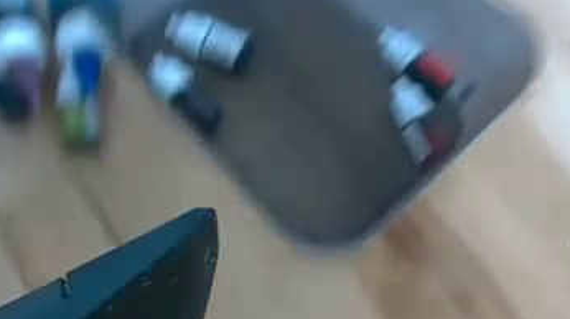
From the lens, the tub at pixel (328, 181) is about 286 mm away.
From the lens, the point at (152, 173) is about 296 mm away.
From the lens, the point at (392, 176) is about 284 mm away.
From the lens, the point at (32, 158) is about 302 mm away.
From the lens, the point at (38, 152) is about 303 mm away.
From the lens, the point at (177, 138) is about 302 mm away.
